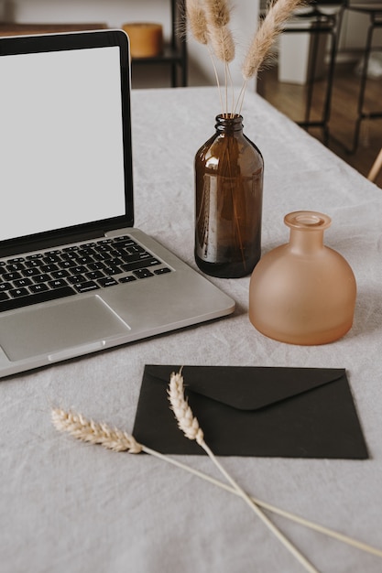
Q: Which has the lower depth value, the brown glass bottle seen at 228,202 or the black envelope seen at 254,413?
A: The black envelope is nearer.
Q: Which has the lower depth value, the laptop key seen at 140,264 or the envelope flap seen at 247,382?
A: The envelope flap is nearer.
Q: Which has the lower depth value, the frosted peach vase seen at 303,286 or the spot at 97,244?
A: The frosted peach vase seen at 303,286 is nearer.
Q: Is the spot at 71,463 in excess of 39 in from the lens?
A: no
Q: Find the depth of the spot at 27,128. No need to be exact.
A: I'd estimate 93 cm.
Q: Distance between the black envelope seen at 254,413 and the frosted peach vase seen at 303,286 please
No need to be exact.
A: ~12 cm
